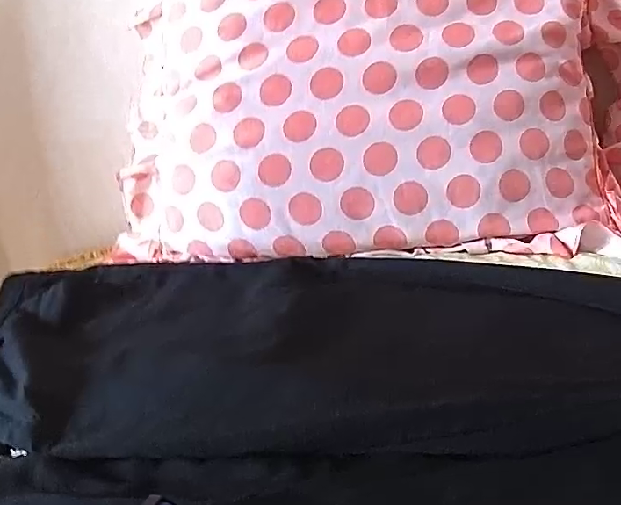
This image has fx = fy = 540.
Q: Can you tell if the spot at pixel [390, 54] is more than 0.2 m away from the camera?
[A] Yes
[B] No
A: A
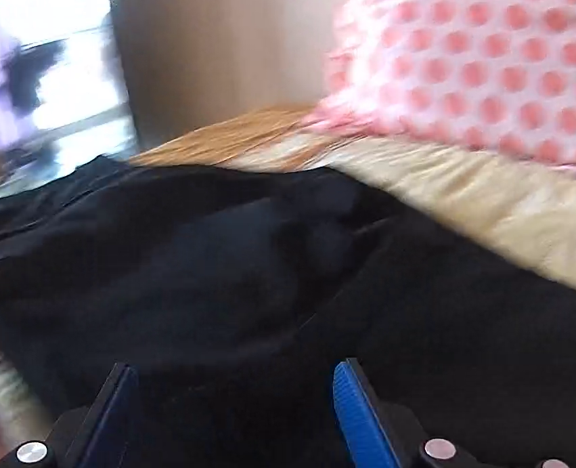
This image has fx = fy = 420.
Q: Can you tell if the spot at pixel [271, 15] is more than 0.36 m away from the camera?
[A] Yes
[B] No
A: A
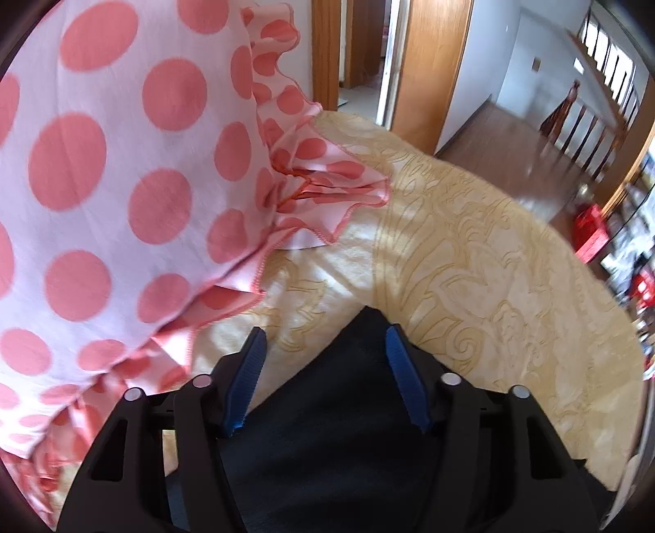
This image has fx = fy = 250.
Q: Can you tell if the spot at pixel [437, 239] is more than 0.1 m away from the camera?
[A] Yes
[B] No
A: A
